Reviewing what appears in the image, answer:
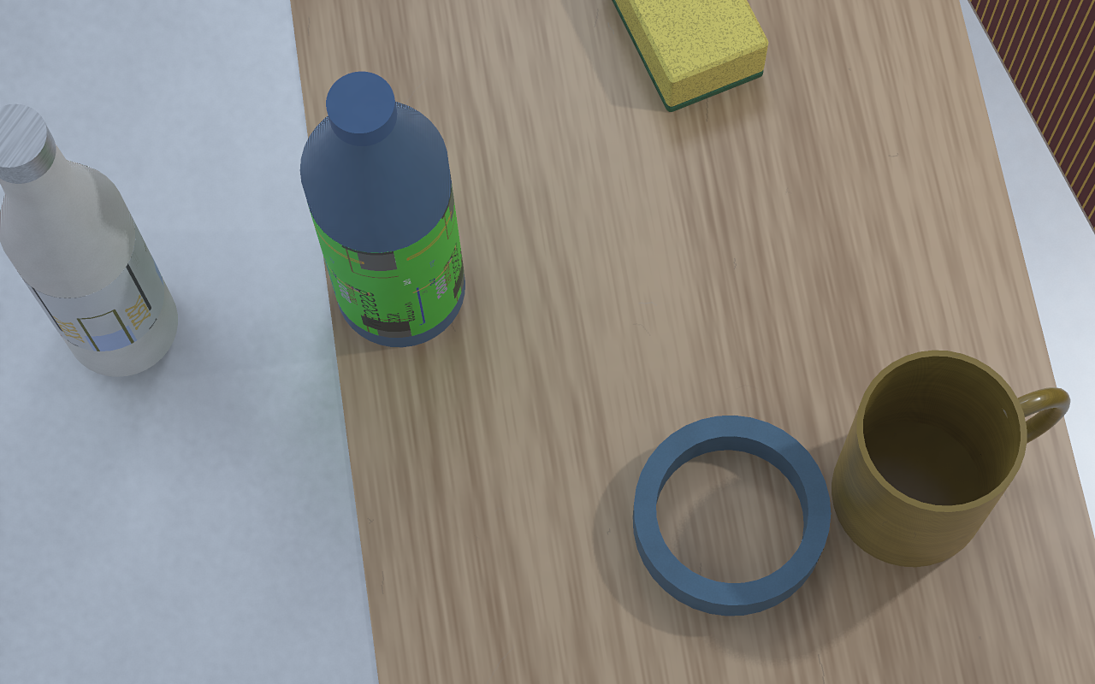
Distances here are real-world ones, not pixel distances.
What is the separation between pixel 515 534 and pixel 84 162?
317 millimetres

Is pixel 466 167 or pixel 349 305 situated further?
pixel 466 167

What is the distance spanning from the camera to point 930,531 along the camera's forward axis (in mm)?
1006

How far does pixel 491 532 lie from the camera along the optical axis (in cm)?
108.1

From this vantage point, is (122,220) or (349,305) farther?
(349,305)

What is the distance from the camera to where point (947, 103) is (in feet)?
3.805

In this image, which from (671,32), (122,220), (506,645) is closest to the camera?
(122,220)

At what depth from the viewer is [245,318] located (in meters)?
1.125

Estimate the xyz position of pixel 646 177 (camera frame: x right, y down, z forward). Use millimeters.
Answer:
(53, -89, 1147)

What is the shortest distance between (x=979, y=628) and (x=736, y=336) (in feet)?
0.640

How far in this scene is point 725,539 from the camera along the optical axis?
1.078m

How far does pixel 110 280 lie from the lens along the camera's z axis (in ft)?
3.306

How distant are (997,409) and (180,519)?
1.360ft

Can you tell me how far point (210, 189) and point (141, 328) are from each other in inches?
4.41

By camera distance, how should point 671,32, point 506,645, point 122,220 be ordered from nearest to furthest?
point 122,220
point 506,645
point 671,32

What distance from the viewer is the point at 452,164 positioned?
3.778ft

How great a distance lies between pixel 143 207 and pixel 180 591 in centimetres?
21.5

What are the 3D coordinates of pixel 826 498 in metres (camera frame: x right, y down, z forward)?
(0.140, 0.078, 1.060)

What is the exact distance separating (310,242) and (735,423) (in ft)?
0.823

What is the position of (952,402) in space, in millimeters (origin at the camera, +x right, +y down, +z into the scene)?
(201, 30, 1051)

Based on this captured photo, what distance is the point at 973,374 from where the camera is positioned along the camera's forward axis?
3.305ft

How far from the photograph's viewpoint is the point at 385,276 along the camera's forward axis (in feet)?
3.349
